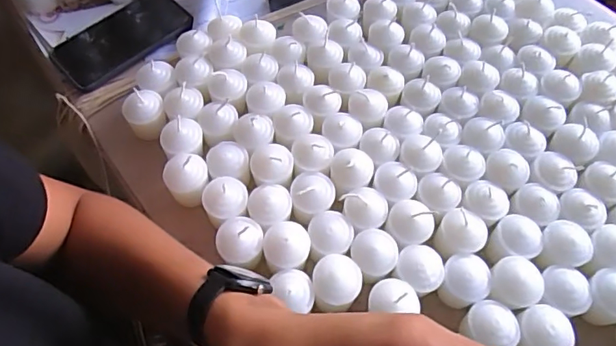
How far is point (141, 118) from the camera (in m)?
0.458
